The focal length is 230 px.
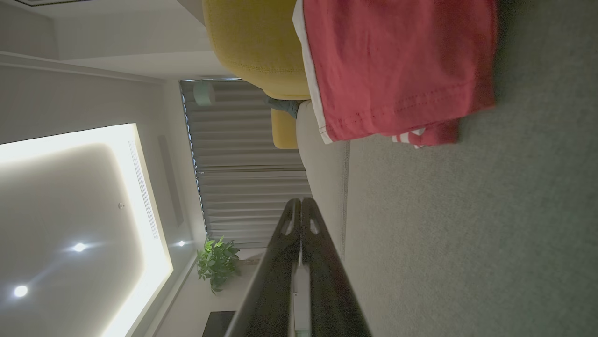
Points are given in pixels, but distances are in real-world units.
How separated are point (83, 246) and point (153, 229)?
1.074m

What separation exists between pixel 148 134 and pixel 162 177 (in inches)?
26.18

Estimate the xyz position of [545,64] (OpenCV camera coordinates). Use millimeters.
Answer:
(112, -56, 98)

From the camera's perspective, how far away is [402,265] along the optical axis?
0.740 feet

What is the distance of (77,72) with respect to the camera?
1959 mm

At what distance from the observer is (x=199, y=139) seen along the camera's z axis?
3.823 meters

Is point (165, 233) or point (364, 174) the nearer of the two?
point (364, 174)

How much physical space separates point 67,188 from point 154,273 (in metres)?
1.739

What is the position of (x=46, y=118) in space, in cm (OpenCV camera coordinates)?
(-203.7, -55.5, 174.7)

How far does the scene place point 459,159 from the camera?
0.151m

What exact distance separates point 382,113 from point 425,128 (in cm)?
3.0

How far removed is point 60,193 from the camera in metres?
1.843

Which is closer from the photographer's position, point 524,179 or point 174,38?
point 524,179

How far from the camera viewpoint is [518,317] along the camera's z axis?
11.7 centimetres

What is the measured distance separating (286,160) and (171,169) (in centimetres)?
188.1

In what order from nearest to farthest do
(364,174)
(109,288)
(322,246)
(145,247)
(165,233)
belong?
(322,246), (364,174), (109,288), (145,247), (165,233)

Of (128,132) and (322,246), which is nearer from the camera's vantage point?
(322,246)

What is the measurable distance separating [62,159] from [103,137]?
53.7 cm

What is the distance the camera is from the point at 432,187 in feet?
0.582

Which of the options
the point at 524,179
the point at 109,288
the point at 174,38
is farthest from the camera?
the point at 109,288

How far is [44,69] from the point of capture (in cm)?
169.8

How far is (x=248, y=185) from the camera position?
13.476 ft

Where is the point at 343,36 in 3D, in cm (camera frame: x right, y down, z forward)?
(3.1, -10.8, 16.3)
